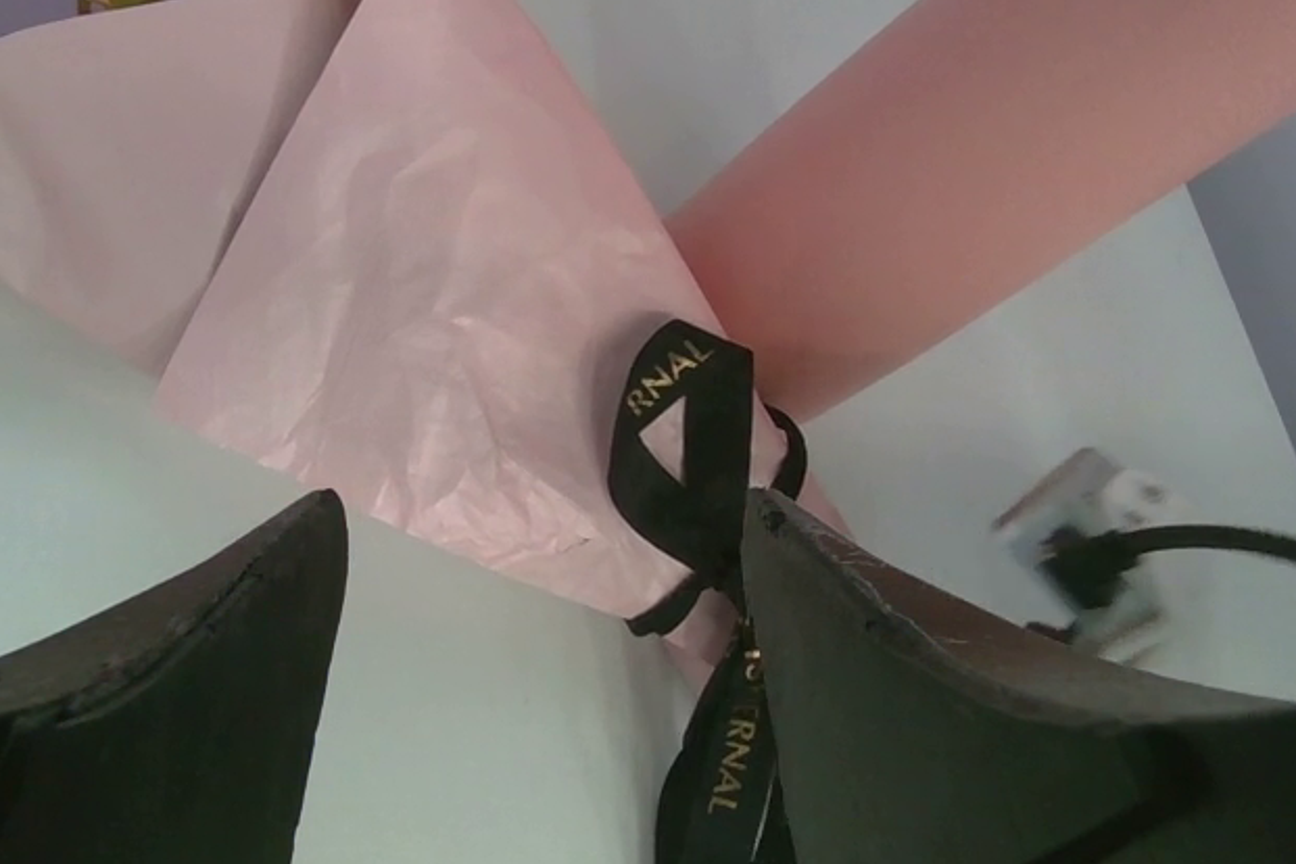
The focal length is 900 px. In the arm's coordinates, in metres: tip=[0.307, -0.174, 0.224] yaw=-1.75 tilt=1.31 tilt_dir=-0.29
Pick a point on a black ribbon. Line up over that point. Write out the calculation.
Black ribbon: at (721, 812)
Spot straight below the gripper: (319, 664)
Gap right in the image ≈ 0.148 m
Gap up in the image ≈ -0.052 m
Image right, in the arm's axes = (cos(yaw), sin(yaw)) = (cos(-1.75), sin(-1.75)) = (-0.178, -0.984)
Image up, in the arm's axes = (-sin(yaw), cos(yaw)) = (0.984, -0.178)
Move = gap right * image right + gap up * image up = 0.148 * (-0.178, -0.984) + (-0.052) * (0.984, -0.178) = (-0.078, -0.136) m
Goal = tip + move = (0.307, -0.174) + (-0.078, -0.136) = (0.229, -0.310) m
Length of the move = sqrt((-0.078)^2 + (-0.136)^2) = 0.157 m
Lined up before moving (within 0.02 m)? 0.157 >= 0.02, so no
